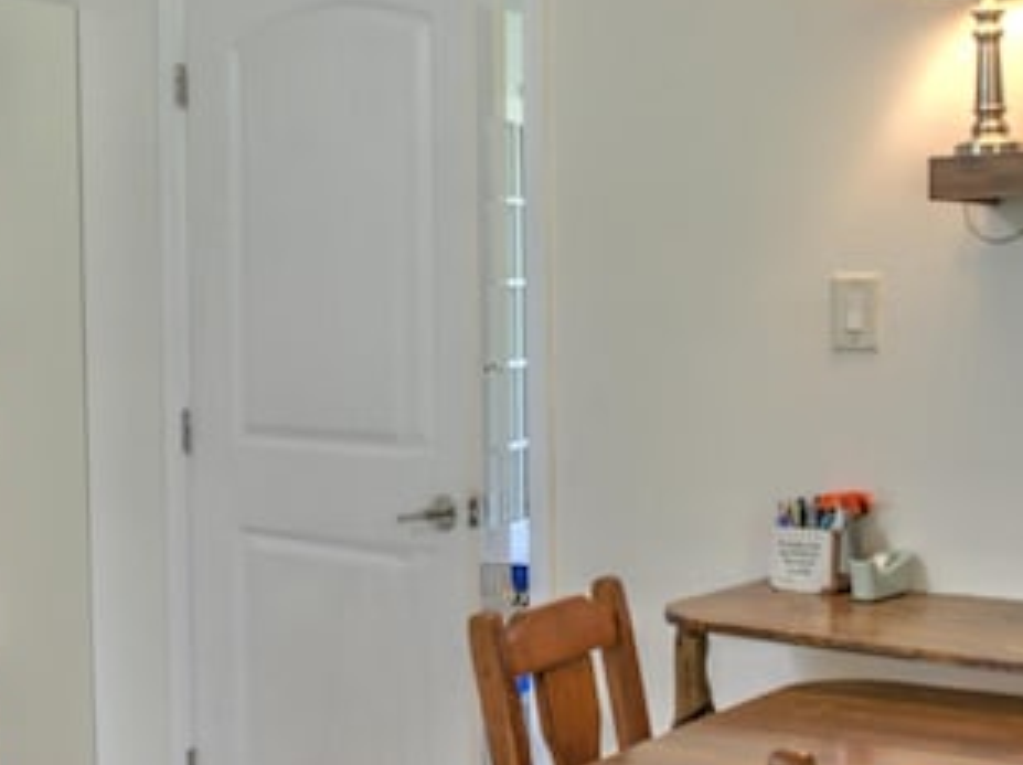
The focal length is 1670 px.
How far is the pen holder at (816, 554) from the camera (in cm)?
265.2
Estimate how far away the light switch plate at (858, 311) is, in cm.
271.5
